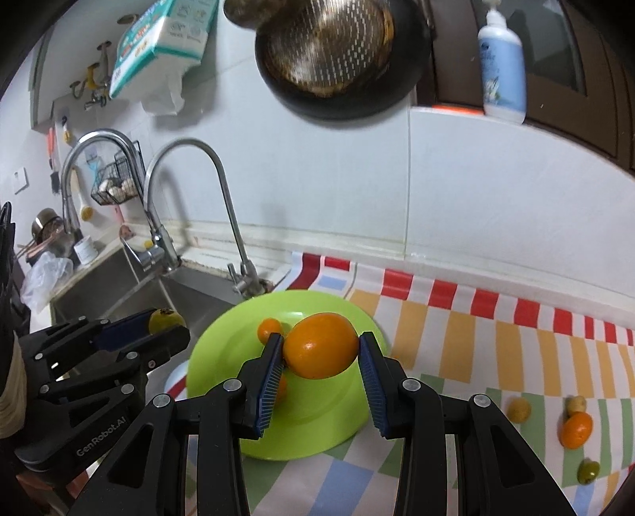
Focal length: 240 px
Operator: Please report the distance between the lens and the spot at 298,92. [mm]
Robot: 234 mm.
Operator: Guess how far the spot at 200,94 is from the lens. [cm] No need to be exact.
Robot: 31 cm.
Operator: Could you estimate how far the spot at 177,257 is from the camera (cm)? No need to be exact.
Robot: 50 cm.
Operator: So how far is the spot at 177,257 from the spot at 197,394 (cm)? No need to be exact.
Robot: 40 cm.
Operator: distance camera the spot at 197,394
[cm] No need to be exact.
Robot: 21 cm.
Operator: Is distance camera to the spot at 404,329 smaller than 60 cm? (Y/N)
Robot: Y.
